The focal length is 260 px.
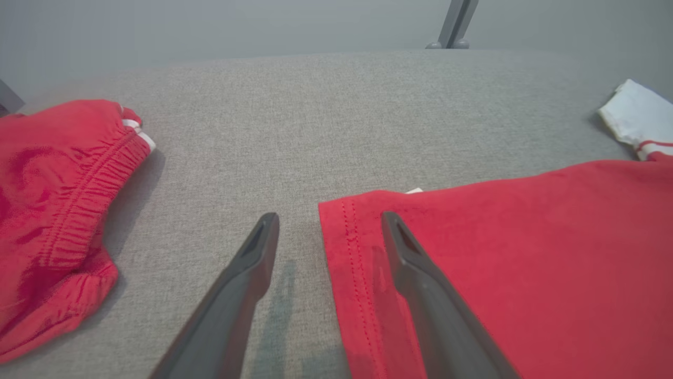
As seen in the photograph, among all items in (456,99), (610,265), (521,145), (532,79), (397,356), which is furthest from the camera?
(532,79)

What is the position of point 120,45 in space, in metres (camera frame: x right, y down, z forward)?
(-0.428, -0.276, 0.495)

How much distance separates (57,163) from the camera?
0.440 ft

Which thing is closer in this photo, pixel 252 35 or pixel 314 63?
pixel 314 63

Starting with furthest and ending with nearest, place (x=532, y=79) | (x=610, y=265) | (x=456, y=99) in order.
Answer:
(x=532, y=79) → (x=456, y=99) → (x=610, y=265)

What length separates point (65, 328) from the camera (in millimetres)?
118

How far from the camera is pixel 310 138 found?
0.672 feet

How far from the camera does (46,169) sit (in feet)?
0.430

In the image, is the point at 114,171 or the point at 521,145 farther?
the point at 521,145

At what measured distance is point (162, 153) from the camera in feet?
0.639

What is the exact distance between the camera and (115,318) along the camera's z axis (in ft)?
0.428

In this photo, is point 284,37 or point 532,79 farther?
point 284,37

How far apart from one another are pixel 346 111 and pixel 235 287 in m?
0.185

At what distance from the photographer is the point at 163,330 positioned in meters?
0.128

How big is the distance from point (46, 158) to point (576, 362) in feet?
0.953

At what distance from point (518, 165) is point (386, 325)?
0.508 ft

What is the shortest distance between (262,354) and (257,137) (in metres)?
0.146

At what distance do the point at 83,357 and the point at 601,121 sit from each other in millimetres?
416

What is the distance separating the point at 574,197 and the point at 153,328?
263mm

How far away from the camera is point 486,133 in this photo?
214 millimetres

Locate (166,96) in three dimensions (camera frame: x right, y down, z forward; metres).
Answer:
(-0.162, -0.084, 0.246)

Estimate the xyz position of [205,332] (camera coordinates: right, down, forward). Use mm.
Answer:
(-29, 33, 57)

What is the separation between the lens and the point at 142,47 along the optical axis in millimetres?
507
